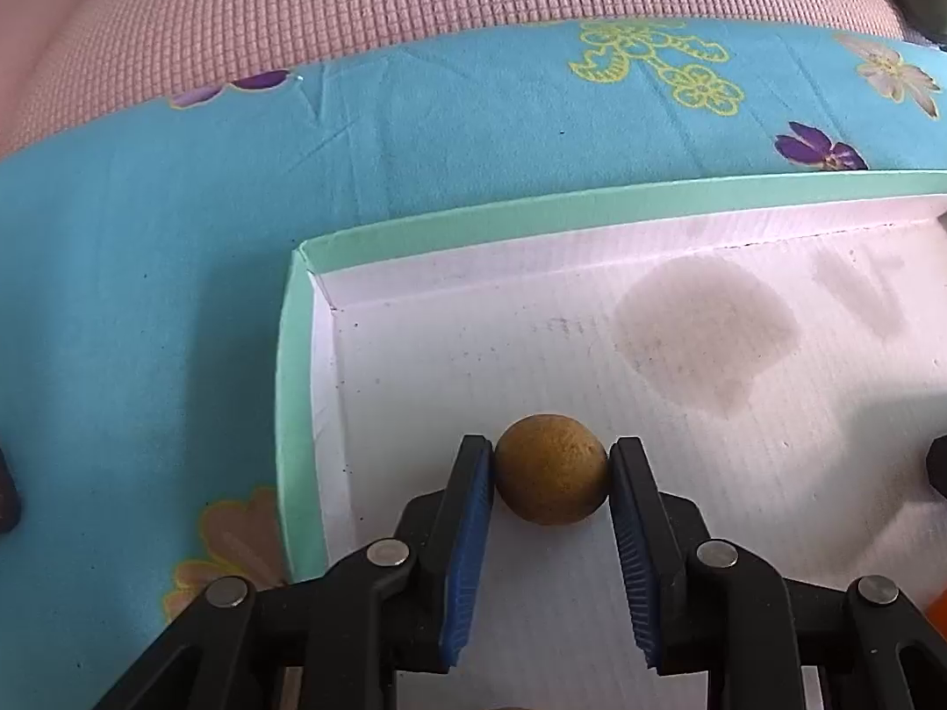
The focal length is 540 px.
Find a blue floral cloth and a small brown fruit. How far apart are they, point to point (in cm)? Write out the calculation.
Blue floral cloth: pixel (89, 295), depth ≈ 13.8 cm
Small brown fruit: pixel (552, 465), depth ≈ 10.8 cm
Offset across the image ≈ 16.5 cm
Depth offset = 13.8 − 10.8 = 3.0 cm
Straight-line distance = √(offset across the image² + depth offset²) = √(16.5² + 3.0²) = 16.8 cm
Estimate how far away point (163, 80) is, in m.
0.214
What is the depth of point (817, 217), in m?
0.171
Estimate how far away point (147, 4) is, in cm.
23.1
